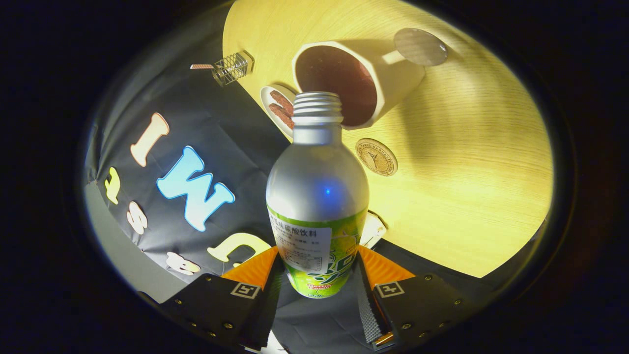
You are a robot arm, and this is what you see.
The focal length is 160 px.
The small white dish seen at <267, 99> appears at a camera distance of 39.3 centimeters.
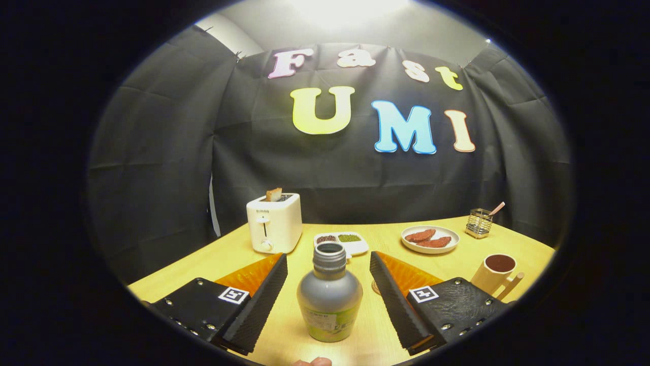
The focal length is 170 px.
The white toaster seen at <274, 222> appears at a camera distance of 35.9 centimeters.
